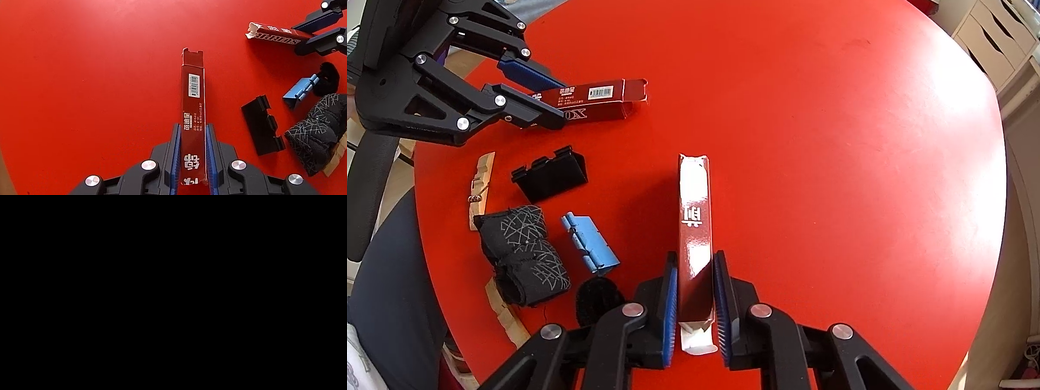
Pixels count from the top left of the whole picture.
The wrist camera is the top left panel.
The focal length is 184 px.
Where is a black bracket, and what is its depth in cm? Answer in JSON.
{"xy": [263, 128], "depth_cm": 11.5}
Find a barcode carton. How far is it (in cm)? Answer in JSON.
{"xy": [193, 104], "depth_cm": 11.8}
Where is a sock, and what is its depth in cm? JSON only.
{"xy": [317, 137], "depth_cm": 10.0}
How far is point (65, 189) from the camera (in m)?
0.10
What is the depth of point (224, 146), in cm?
9.6
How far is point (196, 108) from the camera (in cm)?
11.8
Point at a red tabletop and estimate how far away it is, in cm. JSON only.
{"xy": [102, 32], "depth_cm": 15.7}
